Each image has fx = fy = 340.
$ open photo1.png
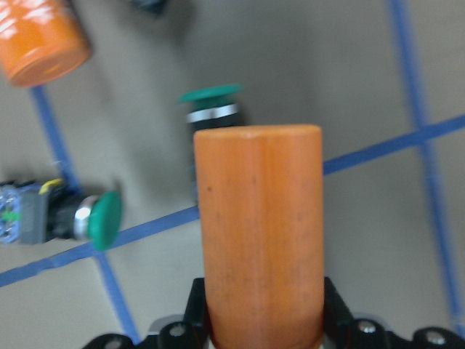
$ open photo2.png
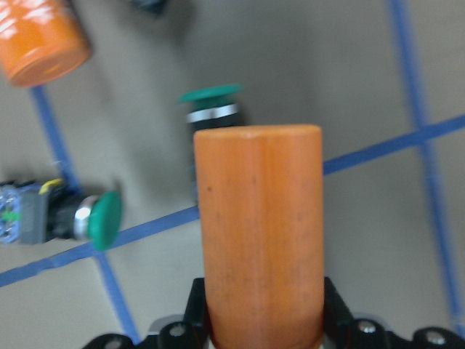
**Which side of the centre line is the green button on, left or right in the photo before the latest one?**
left

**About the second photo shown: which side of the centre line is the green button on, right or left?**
left

